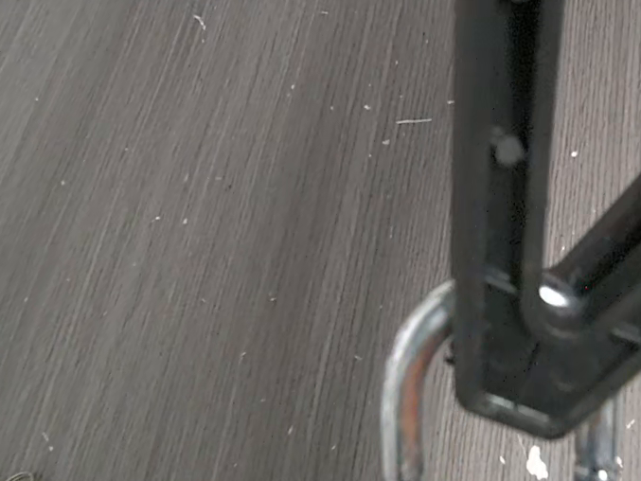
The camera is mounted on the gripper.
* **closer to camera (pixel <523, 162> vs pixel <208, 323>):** Pixel <523, 162>.
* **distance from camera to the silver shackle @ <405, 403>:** 81 millimeters.
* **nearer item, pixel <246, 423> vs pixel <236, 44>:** Pixel <246, 423>.
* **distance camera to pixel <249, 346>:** 285 millimeters.
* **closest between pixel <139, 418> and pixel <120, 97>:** Pixel <139, 418>.
